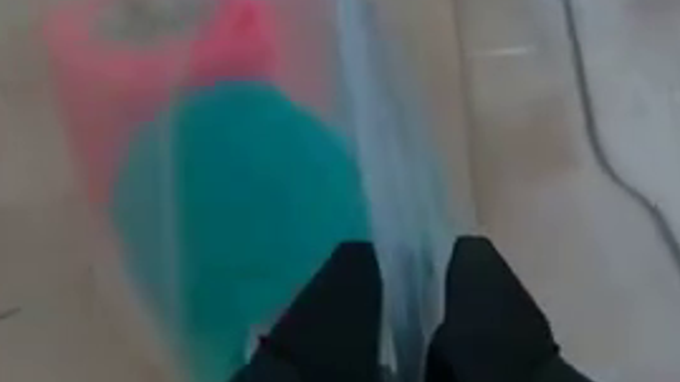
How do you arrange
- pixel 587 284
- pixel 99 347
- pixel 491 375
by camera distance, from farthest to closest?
1. pixel 587 284
2. pixel 99 347
3. pixel 491 375

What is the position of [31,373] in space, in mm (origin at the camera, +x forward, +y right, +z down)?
(226, -86, 50)

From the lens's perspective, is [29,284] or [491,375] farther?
[29,284]

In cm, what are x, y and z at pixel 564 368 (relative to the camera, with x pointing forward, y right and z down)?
(7.3, 1.9, 1.5)

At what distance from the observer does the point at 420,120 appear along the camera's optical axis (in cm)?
29.5

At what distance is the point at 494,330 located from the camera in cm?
7.9

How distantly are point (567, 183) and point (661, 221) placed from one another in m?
0.038

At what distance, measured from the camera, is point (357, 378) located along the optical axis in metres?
0.070

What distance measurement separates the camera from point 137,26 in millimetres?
273

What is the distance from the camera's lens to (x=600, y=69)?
0.329 m

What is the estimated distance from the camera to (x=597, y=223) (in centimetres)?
30.1

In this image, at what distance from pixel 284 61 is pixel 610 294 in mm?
139

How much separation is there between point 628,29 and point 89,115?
0.220 m

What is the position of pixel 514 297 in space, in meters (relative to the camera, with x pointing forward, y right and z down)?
(0.087, 0.018, 0.011)

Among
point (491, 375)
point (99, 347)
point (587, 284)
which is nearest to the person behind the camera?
point (491, 375)

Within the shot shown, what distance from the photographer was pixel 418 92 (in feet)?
0.982

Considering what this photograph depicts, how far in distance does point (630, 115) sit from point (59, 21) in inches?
8.53

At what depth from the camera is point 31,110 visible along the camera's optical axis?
254mm

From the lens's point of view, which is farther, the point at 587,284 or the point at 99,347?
the point at 587,284

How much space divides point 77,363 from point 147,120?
7.9 cm

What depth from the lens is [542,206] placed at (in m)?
0.297

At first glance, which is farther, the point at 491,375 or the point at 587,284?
the point at 587,284
